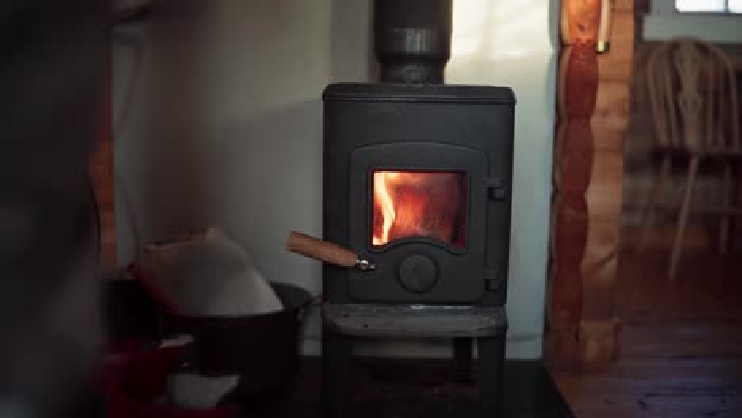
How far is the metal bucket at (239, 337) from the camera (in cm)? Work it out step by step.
Opposite edges: (165, 327), (301, 327)
True size ≈ 30.1 cm
Size in pixels = 301 − 165 = 136 px
Focal length ≈ 820 px
Depth = focal length × true size / size in pixels = 820 × 30.1 / 136 = 181.5 cm
